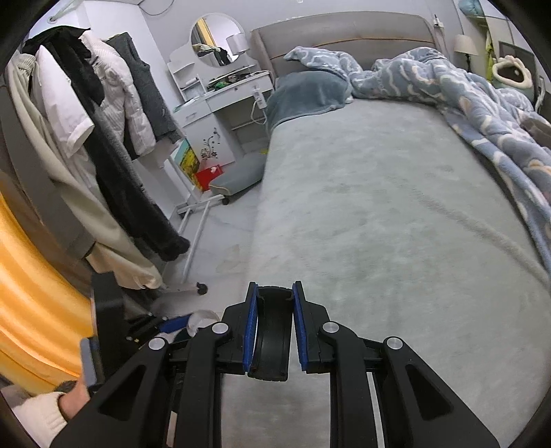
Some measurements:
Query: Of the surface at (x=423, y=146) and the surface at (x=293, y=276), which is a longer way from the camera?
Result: the surface at (x=423, y=146)
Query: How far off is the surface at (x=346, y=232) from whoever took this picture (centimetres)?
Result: 28.0 centimetres
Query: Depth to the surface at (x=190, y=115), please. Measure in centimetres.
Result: 130.6 centimetres
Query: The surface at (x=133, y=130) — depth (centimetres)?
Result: 71.2 centimetres
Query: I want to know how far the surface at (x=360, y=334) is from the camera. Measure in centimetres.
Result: 17.9 centimetres
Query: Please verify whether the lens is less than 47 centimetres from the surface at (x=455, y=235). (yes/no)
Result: yes
